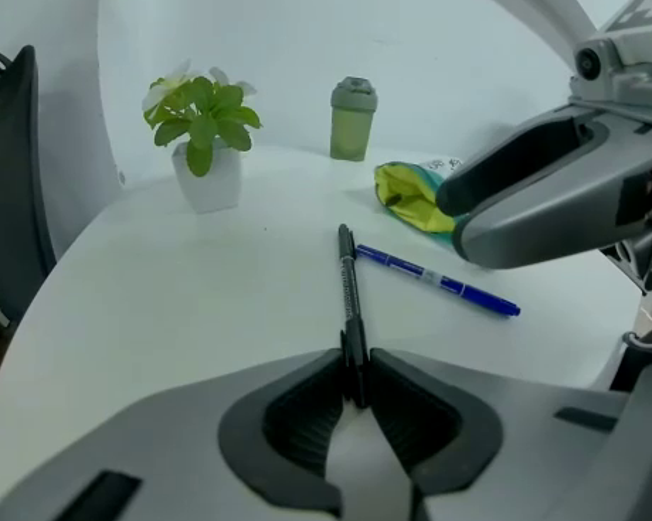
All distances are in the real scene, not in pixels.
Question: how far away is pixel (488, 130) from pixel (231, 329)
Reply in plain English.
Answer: Pixel (231, 329) and pixel (488, 130) sit about 0.947 meters from each other.

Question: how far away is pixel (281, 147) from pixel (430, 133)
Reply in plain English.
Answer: Pixel (430, 133) and pixel (281, 147) sit about 0.482 meters from each other.

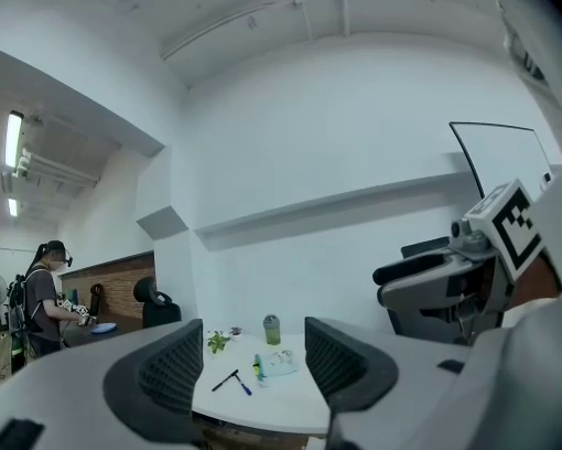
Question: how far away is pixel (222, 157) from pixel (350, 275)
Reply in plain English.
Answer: Pixel (350, 275) and pixel (222, 157) sit about 1.122 meters from each other.

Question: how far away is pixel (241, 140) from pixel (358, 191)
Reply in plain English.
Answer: Pixel (358, 191) and pixel (241, 140) sit about 0.803 meters from each other.

